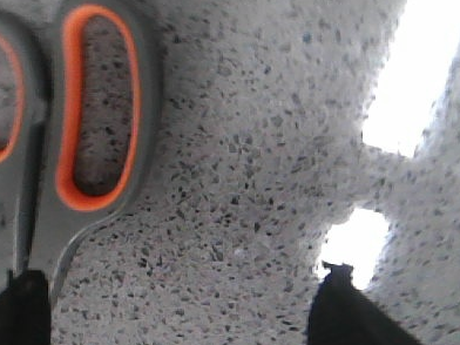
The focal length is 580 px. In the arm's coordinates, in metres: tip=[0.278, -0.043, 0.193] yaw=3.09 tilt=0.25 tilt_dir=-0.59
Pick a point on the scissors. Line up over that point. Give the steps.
Scissors: at (39, 215)
Spot straight below the gripper: (227, 200)
Error right in the picture ~ -0.061 m
Error up in the picture ~ -0.008 m
Picture right, in the arm's axes = (cos(yaw), sin(yaw)) = (cos(3.09), sin(3.09)) = (-0.999, 0.052)
Picture up, in the arm's axes = (-sin(yaw), cos(yaw)) = (-0.052, -0.999)
Move = error right * picture right + error up * picture up = -0.061 * (-0.999, 0.052) + (-0.008) * (-0.052, -0.999) = (0.061, 0.005) m
Goal = tip + move = (0.278, -0.043) + (0.061, 0.005) = (0.339, -0.038) m
Distance to move = sqrt(0.061**2 + 0.005**2) = 0.061 m
Lined up before moving (within 0.02 m)? 0.061 >= 0.02, so no
